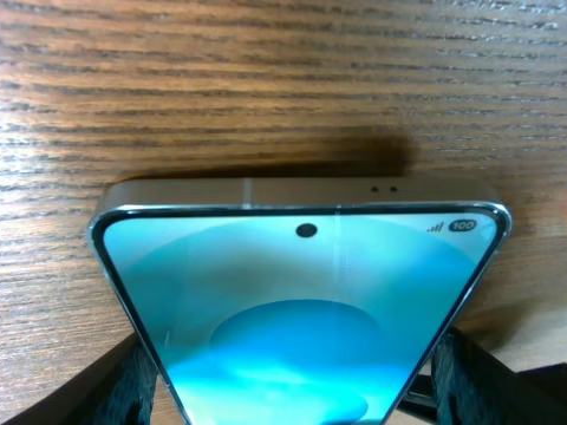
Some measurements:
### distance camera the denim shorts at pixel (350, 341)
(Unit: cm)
Not visible

### What's the z-distance of the phone at pixel (300, 294) from the camera in cm?
7.4 centimetres

